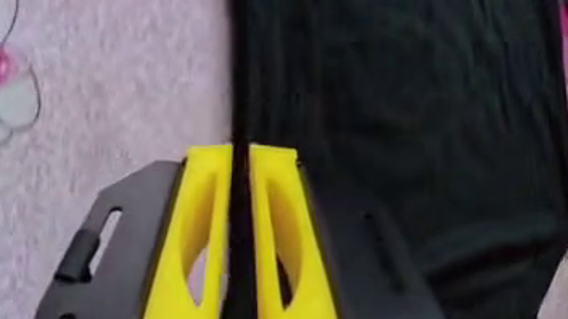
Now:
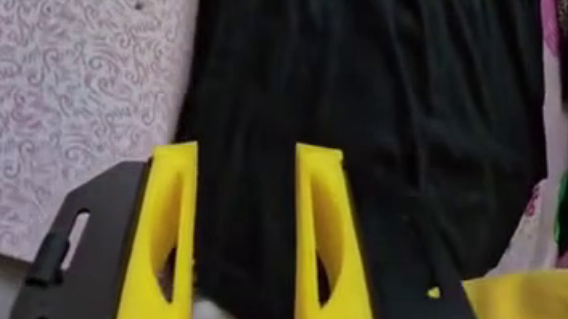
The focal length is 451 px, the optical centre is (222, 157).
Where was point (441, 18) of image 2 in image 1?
[458, 119]
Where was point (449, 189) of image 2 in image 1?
[477, 268]
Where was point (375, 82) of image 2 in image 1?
[397, 204]
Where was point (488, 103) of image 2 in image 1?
[513, 176]
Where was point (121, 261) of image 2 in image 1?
moved
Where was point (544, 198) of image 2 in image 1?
out of view
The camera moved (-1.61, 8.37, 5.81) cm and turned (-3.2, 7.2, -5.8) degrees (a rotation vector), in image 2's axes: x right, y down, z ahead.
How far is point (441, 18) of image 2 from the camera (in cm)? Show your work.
Same point in image 1: (458, 119)
Lens distortion: too large to triangulate
Estimated depth ≈ 36.3 cm
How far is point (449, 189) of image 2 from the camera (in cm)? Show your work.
Same point in image 1: (477, 268)
Lens distortion: too large to triangulate
Estimated depth ≈ 39.7 cm
